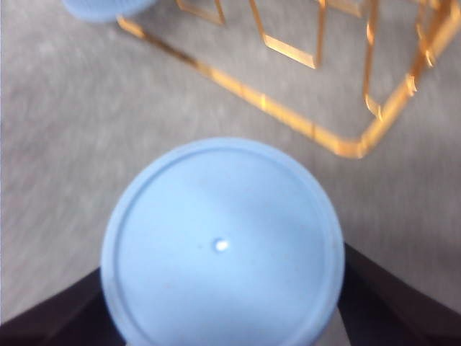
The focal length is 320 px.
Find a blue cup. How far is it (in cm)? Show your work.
Pixel: (223, 250)
Opposite edges: (104, 242), (342, 242)
Span in pixels = 342 - 104 = 238 px
Actual span ≈ 6.0 cm
Depth = focal length · actual span / span in pixels = 320 · 6.0 / 238 = 8.1 cm
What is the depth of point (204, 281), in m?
0.08
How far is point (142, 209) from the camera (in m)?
0.09
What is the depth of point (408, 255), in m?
0.17
